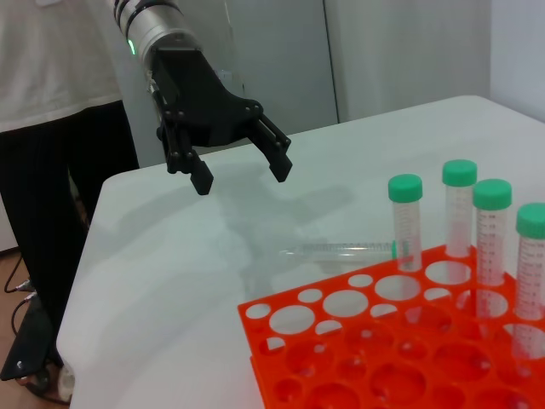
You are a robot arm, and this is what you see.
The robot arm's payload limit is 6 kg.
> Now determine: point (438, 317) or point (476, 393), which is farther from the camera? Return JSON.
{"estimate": "point (438, 317)"}
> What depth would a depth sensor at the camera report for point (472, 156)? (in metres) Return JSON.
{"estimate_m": 0.656}
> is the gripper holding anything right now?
No, there's nothing between its fingers.
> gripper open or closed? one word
Open
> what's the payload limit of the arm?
6 kg
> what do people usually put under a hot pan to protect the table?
A trivet
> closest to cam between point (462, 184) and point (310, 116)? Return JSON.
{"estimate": "point (462, 184)"}
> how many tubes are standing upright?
There are four upright tubes.
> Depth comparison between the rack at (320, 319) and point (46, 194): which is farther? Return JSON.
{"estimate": "point (46, 194)"}
